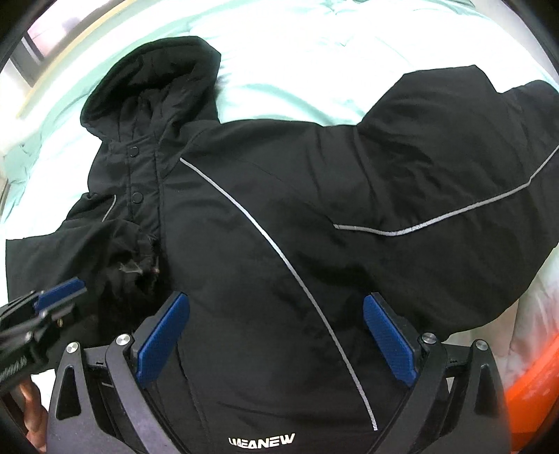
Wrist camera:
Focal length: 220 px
Which is farther out, pixel column 141, row 248 or pixel column 166, row 104?
pixel column 166, row 104
Is the camera more than 25cm away from pixel column 425, row 104? Return a boolean.
false
Is the camera more than 20cm away from pixel column 446, row 140? Return a boolean.
false
Is pixel column 148, row 170 set back farther from the camera than pixel column 433, row 178? Return a boolean.
true
What's the camera's distance to pixel column 131, row 170? (in centimeters)
about 22.8cm
